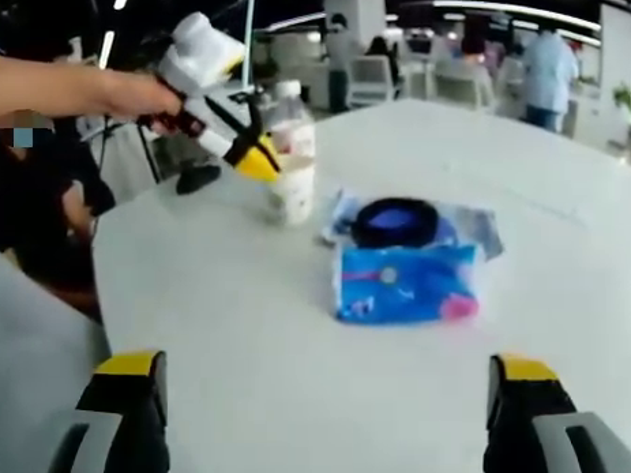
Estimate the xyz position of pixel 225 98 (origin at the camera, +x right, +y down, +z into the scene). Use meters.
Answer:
(-0.110, -0.165, 0.309)

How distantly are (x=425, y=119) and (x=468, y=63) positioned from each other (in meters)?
1.623

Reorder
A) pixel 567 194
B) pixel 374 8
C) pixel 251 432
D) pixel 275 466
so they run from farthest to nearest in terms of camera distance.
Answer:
pixel 374 8 → pixel 567 194 → pixel 251 432 → pixel 275 466

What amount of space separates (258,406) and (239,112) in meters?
0.312

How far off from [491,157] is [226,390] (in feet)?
2.020

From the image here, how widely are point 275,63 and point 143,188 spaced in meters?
3.486

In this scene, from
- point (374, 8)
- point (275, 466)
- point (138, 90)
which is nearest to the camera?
point (275, 466)

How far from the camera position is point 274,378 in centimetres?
21.3

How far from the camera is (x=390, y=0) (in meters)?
3.410

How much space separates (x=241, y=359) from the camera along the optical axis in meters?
0.230

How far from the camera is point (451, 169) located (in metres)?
0.479

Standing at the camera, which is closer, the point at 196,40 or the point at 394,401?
the point at 394,401

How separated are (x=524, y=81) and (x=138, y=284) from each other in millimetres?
2937

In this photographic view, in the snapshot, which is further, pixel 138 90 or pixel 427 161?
pixel 427 161

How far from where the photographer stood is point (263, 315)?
0.268 meters

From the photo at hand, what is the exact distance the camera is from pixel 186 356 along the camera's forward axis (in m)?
0.233

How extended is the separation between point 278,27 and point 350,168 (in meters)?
4.728

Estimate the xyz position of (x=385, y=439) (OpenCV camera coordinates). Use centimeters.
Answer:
(4.7, 14.2, 16.1)

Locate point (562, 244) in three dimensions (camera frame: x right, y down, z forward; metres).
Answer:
(0.329, 0.014, 0.283)

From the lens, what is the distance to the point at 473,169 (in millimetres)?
475

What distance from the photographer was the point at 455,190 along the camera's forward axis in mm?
420

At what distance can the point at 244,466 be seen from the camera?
15.1 centimetres

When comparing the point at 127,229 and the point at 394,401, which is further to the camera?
the point at 127,229
